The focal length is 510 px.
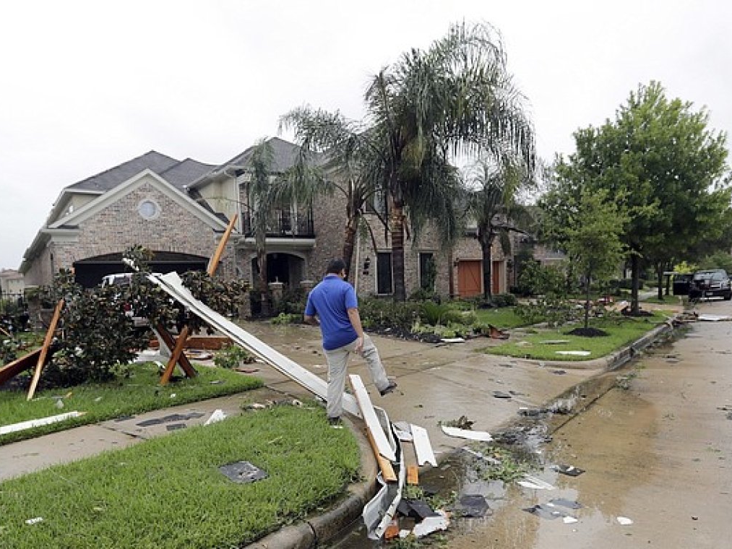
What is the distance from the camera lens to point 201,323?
751 cm

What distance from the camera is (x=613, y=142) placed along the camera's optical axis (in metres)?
16.7

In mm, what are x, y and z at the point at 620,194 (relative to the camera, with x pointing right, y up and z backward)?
(7309, 2294, -14357)

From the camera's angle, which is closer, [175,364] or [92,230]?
[175,364]

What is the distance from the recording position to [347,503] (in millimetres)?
3794

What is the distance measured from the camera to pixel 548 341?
12.5m

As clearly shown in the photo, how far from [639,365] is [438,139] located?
7.59 m

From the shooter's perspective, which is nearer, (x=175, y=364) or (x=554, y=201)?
(x=175, y=364)

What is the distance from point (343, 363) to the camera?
5.50 metres

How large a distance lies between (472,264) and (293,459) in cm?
2466

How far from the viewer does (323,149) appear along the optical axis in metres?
15.2

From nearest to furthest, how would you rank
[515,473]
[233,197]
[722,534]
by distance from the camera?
[722,534] < [515,473] < [233,197]

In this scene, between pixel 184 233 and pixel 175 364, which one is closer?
pixel 175 364

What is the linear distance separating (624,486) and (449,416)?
98.8 inches

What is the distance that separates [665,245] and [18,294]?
24367 millimetres

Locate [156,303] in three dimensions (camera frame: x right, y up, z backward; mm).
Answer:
(-2958, -414, -7238)

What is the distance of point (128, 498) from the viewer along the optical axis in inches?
138

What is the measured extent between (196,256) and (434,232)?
995 centimetres

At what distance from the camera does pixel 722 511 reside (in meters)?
3.77

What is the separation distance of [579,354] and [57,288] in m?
9.52

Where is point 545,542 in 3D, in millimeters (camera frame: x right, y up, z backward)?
(1232, -1838, -3435)

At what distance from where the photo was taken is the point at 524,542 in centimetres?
346

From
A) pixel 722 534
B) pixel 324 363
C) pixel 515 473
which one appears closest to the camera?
pixel 722 534
